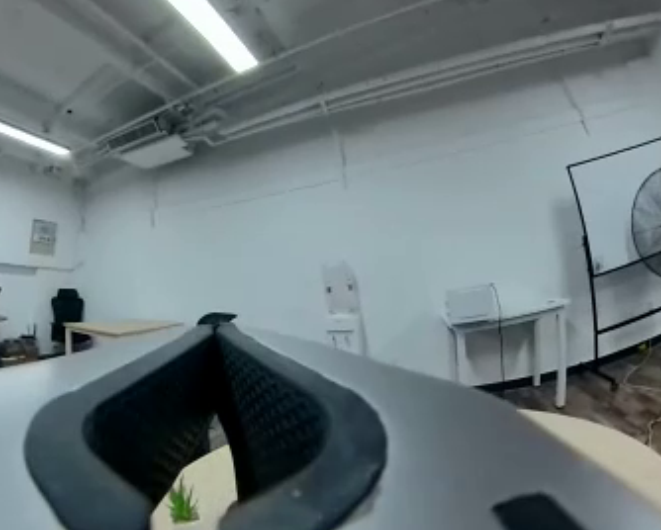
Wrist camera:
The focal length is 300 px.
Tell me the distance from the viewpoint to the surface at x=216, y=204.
3.23 m.

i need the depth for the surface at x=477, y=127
2.70 m.

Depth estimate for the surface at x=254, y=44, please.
2.50 m.

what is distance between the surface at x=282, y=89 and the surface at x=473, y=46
2.07 m.

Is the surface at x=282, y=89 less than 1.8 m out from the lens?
No.

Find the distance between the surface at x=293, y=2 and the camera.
2.14 m.

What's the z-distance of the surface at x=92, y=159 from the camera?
2.93 m.

